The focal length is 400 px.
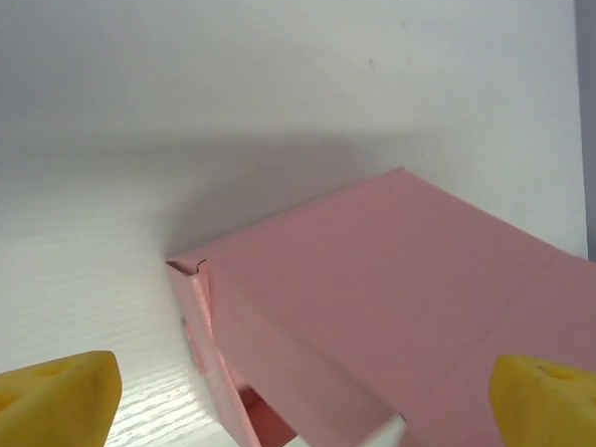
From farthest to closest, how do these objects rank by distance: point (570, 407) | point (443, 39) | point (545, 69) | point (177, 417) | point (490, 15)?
point (545, 69)
point (490, 15)
point (443, 39)
point (177, 417)
point (570, 407)

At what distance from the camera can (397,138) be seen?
1.010 ft

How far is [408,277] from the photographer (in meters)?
0.162

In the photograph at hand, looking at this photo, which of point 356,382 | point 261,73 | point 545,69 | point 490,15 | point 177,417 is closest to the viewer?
point 356,382

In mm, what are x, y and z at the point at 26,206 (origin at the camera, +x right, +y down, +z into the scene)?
(-117, -7, 168)

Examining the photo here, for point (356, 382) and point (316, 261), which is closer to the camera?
point (356, 382)

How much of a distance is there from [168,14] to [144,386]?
191 millimetres

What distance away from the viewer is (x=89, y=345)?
181mm

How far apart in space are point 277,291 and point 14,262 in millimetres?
113

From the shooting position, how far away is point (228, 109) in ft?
0.736

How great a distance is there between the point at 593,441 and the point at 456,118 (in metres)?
0.336

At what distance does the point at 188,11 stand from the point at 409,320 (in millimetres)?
192

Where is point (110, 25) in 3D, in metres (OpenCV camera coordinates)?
(-0.090, -0.095, 0.188)

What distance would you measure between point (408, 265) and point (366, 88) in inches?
6.62

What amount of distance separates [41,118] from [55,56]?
29mm

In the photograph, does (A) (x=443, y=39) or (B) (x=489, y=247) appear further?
(A) (x=443, y=39)

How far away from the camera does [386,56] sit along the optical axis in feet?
0.992

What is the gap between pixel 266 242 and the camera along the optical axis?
6.90 inches

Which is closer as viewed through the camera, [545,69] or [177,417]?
[177,417]

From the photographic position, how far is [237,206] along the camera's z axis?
0.743 ft

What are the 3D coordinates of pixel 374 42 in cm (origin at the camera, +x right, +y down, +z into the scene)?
(5.7, -13.5, 29.5)

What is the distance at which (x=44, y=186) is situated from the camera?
172 millimetres

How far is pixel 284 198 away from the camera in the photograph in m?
0.246
